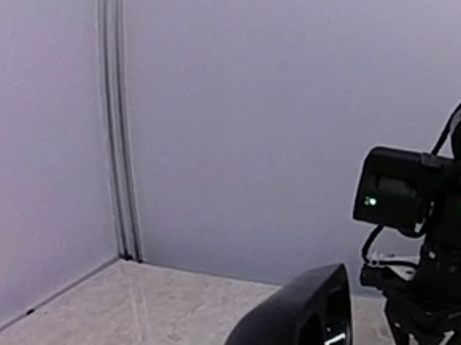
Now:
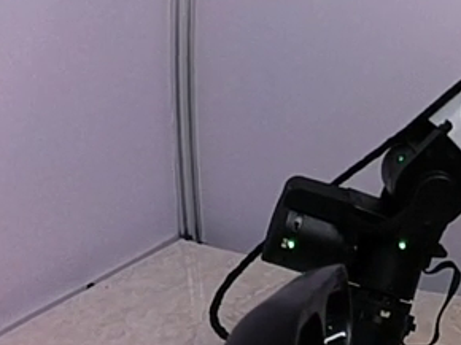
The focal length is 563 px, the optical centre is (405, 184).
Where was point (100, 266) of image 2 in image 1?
[40, 291]
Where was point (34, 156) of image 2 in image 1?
out of view
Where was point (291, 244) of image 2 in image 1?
moved
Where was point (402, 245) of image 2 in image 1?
moved
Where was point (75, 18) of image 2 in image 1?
[0, 36]
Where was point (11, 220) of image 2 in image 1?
out of view
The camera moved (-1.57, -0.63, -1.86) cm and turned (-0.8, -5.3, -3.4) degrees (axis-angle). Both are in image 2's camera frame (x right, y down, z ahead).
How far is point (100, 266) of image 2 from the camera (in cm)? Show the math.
Match in image 1: (40, 291)
Lens distortion: too large to triangulate
Depth ≈ 77.6 cm
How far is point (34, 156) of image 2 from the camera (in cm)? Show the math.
Match in image 1: out of view, so can't triangulate
Depth ≈ 63.5 cm
